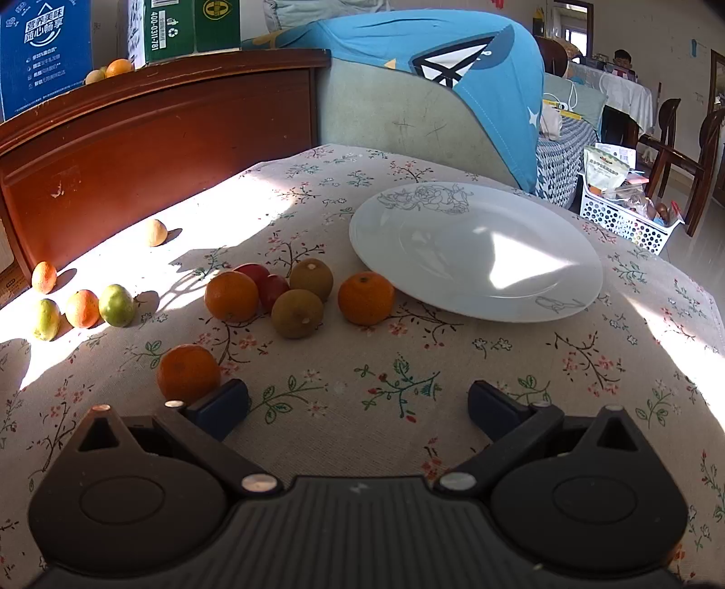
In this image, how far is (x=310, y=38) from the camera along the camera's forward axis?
0.404 meters

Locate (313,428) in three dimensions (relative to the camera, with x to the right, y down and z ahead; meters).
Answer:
(-0.019, 0.055, 0.142)

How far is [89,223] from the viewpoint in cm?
27.4

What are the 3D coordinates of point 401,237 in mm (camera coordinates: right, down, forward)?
(35, -53, 261)

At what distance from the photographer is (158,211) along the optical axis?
342 millimetres

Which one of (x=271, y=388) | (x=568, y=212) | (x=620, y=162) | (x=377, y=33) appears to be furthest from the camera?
(x=620, y=162)

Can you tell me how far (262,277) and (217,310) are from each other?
42mm

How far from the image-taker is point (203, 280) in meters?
0.232

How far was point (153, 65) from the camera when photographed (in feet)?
0.769

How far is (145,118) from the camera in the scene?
27.1 cm

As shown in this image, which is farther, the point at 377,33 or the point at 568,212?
the point at 377,33

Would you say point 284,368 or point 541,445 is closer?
point 541,445

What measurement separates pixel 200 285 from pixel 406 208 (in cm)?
18.6

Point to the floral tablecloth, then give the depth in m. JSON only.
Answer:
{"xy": [363, 363], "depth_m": 0.174}

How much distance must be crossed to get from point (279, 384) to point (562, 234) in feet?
0.855

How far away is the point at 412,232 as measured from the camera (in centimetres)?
26.9

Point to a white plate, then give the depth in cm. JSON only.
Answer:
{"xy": [476, 249], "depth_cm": 25.1}

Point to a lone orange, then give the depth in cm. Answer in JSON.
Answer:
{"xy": [188, 373], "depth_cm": 13.7}

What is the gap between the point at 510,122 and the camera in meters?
0.313

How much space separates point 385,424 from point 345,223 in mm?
192
